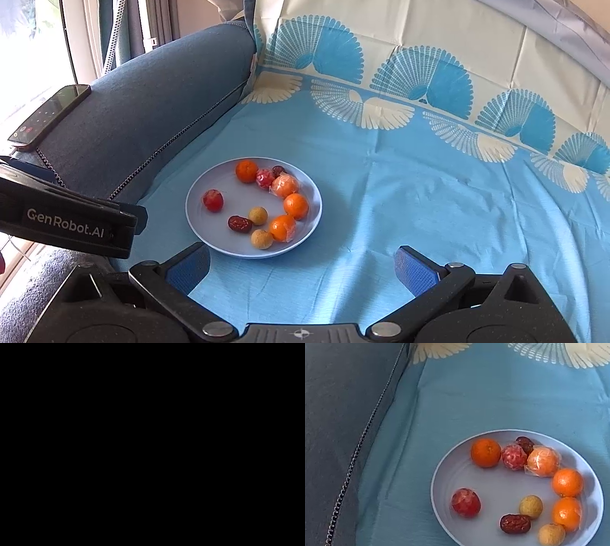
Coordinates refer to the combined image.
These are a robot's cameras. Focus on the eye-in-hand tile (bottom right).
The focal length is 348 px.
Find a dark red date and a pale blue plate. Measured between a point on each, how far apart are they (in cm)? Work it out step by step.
Dark red date: pixel (515, 524), depth ≈ 36.4 cm
Pale blue plate: pixel (461, 539), depth ≈ 36.3 cm
Offset across the image ≈ 5.9 cm
Depth offset = 36.4 - 36.3 = 0.1 cm
Straight-line distance = √(offset across the image² + depth offset²) = √(5.9² + 0.1²) = 5.9 cm
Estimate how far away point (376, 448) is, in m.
0.47
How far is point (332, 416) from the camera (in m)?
0.36
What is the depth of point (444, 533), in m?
0.37
